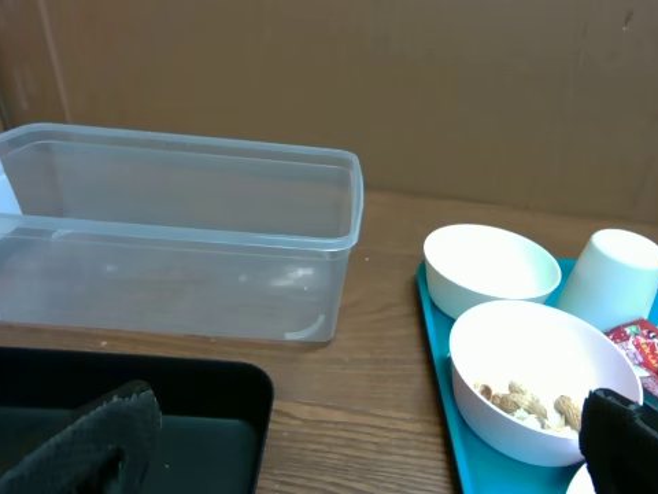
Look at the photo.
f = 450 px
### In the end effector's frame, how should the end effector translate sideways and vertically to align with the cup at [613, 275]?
right: 19 cm, down: 10 cm

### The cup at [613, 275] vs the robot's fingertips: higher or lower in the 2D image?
higher

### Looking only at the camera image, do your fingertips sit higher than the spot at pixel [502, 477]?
yes

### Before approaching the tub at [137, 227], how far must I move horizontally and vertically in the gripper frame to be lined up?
left: 15 cm, down: 4 cm

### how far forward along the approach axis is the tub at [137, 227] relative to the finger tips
roughly 19 cm

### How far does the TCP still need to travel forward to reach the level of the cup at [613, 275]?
roughly 23 cm

